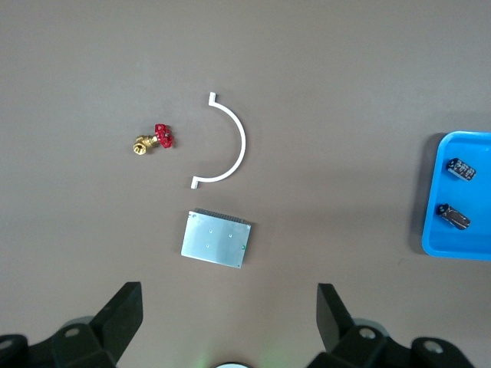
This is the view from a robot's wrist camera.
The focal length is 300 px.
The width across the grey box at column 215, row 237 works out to 5 inches.
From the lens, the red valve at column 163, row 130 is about 23 inches away.
